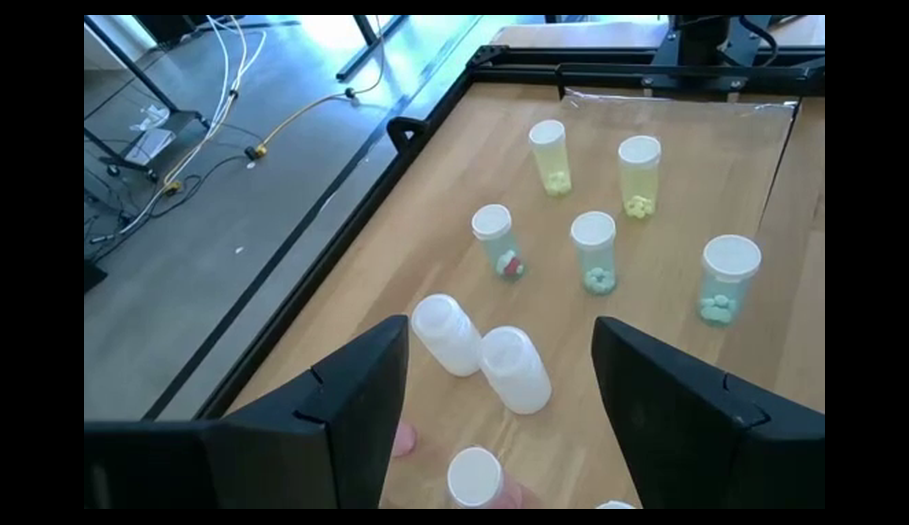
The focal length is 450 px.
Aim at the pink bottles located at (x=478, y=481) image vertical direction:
down
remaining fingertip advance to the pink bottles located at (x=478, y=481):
6 cm
